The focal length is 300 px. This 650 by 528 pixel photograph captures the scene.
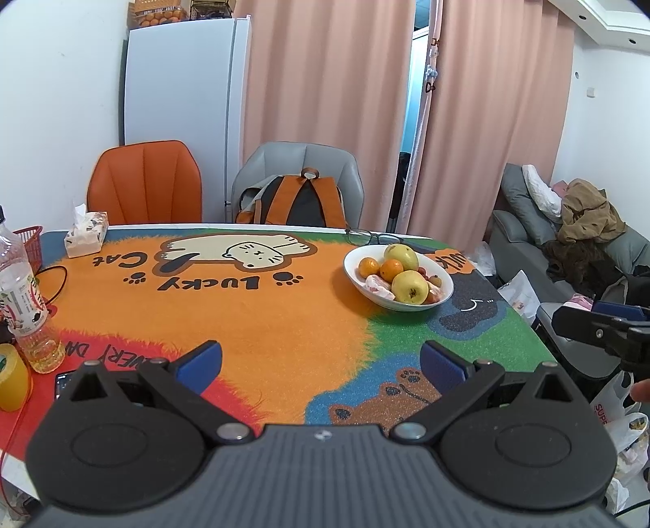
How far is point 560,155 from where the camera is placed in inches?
74.95

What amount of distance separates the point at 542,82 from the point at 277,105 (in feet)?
6.73

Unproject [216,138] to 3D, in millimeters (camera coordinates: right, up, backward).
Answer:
(-443, 554, -1126)

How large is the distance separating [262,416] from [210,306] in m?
0.21

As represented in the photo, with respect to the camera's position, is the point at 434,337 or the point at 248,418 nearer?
the point at 248,418

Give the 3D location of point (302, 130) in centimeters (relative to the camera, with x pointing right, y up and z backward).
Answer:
(-10.9, 80.5, -159.5)

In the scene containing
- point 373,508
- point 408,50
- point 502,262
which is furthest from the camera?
point 502,262

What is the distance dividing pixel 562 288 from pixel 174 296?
1.89 meters

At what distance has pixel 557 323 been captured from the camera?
0.479 ft

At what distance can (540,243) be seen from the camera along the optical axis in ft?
5.74

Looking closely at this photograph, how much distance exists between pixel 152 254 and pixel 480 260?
2157 mm

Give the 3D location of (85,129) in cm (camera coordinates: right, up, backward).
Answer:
(-85.7, 51.4, -75.1)

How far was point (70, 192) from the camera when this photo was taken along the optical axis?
73.2 cm

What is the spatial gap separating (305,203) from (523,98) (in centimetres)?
199.4

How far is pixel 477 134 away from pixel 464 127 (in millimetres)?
124

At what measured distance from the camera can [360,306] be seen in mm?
498

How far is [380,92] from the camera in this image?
1.54 meters

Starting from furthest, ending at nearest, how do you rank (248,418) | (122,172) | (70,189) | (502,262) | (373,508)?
(502,262)
(122,172)
(70,189)
(248,418)
(373,508)

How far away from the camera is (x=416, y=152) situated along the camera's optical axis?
1.72m

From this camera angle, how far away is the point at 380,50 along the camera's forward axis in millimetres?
1387

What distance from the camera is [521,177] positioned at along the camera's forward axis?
192.5 cm

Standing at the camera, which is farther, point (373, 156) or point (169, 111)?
point (373, 156)

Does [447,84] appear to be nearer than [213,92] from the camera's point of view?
No
